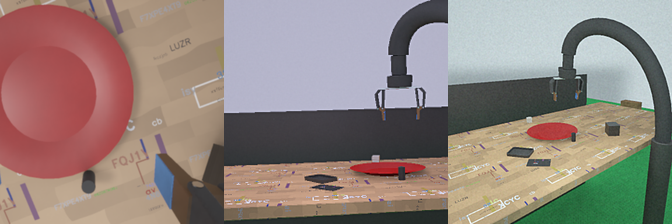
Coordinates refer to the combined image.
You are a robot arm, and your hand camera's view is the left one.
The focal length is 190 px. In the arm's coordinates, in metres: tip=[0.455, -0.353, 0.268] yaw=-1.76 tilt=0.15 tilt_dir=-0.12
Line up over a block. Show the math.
Block: pixel (221, 165)
Spot straight below the gripper: (86, 126)
Offset right in the image ≈ 0.196 m
Offset up in the image ≈ -0.054 m
Image right, in the arm's axes = (cos(yaw), sin(yaw)) = (cos(-1.76), sin(-1.76)) = (-0.188, -0.982)
Image up, in the arm's axes = (-sin(yaw), cos(yaw)) = (0.982, -0.188)
Move = offset right × image right + offset up × image up = 0.196 × (-0.188, -0.982) + (-0.054) × (0.982, -0.188) = (-0.090, -0.182) m
New position = tip + move = (0.455, -0.353) + (-0.090, -0.182) = (0.365, -0.535) m
Distance to move = √((-0.090)² + (-0.182)²) = 0.203 m
Already lined up (within 0.02 m)? 0.203 ≥ 0.02, so no
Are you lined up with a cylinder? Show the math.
Cylinder: pixel (89, 182)
Spot straight below the gripper: (86, 126)
Offset right in the image ≈ 0.004 m
Offset up in the image ≈ -0.075 m
Image right, in the arm's axes = (cos(yaw), sin(yaw)) = (cos(-1.76), sin(-1.76)) = (-0.188, -0.982)
Image up, in the arm's axes = (-sin(yaw), cos(yaw)) = (0.982, -0.188)
Move = offset right × image right + offset up × image up = 0.004 × (-0.188, -0.982) + (-0.075) × (0.982, -0.188) = (-0.074, 0.010) m
New position = tip + move = (0.455, -0.353) + (-0.074, 0.010) = (0.381, -0.343) m
Distance to move = √((-0.074)² + 0.010²) = 0.075 m
Lined up (within 0.02 m)? 0.075 ≥ 0.02, so no
